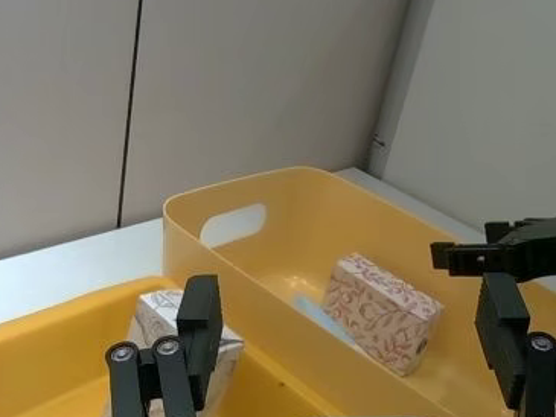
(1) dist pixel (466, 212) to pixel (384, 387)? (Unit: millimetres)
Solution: 463
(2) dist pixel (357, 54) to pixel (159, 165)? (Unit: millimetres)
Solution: 279
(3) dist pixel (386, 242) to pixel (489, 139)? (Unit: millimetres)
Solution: 272
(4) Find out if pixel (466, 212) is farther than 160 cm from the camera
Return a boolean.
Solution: false
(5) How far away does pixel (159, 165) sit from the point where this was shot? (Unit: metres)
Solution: 0.596
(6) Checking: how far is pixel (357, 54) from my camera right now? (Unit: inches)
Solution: 28.1
